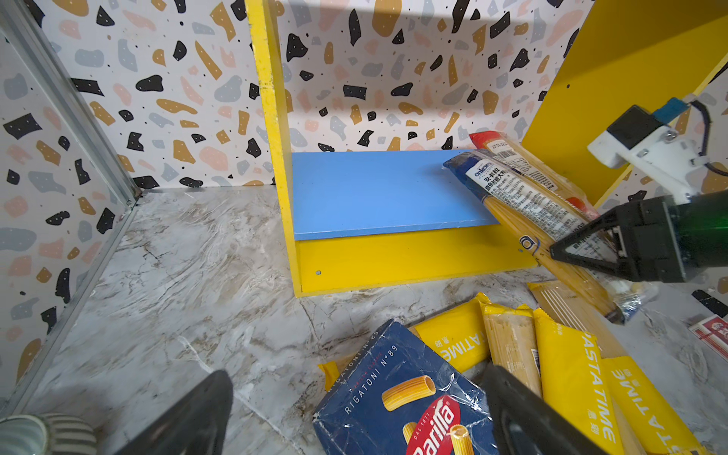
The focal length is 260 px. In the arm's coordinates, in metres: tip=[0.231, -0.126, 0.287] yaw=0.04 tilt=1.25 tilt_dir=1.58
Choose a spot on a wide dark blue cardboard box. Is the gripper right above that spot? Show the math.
Wide dark blue cardboard box: pixel (393, 406)
Going straight down, the gripper lands: below the image
Gap right in the image ≈ 0.057 m
Gap up in the image ≈ 0.044 m
Image right, in the arm's axes = (cos(yaw), sin(yaw)) = (cos(0.04), sin(0.04)) = (0.999, 0.040)
Image up, in the arm's axes = (-sin(yaw), cos(yaw)) = (-0.040, 0.999)
Move = gap right × image right + gap up × image up = 0.057 × (0.999, 0.040) + 0.044 × (-0.040, 0.999) = (0.055, 0.046) m
New position = tip + move = (0.231, -0.126) + (0.055, 0.046) = (0.286, -0.080) m
Length of the move = √(0.055² + 0.046²) = 0.072 m
Lined up (within 0.02 m)? 0.072 ≥ 0.02, so no
